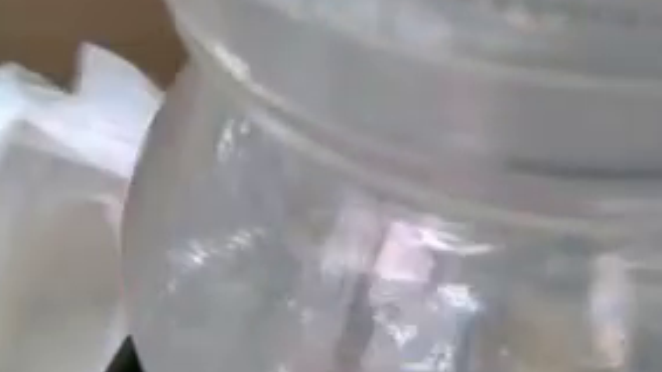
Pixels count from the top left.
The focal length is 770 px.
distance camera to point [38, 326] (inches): 18.2
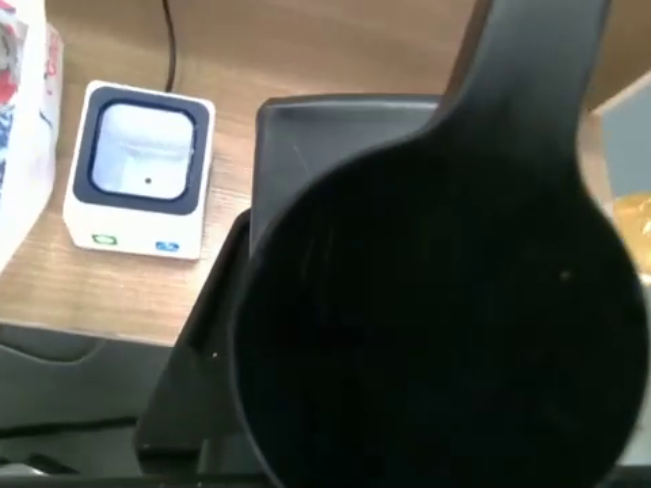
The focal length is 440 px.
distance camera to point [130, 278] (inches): 13.5
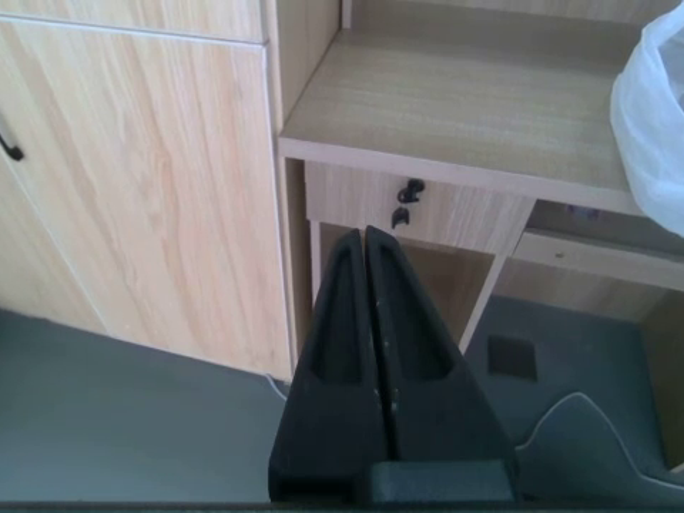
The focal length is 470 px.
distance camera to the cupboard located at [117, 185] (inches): 25.7
